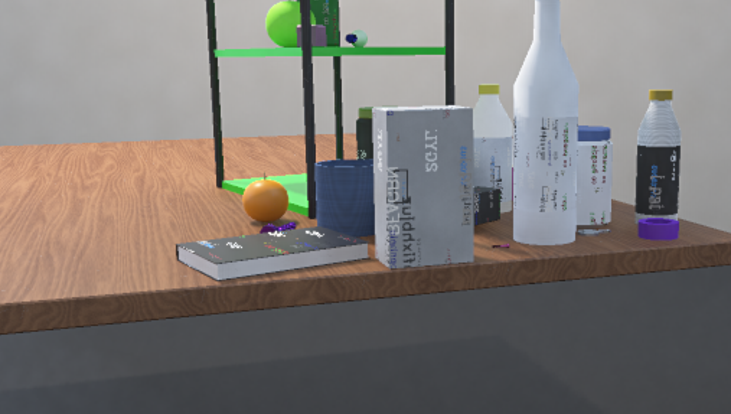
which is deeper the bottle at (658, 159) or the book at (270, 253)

bottle

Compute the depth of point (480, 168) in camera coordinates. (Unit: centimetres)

129.6

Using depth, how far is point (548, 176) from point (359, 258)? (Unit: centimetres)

24.2

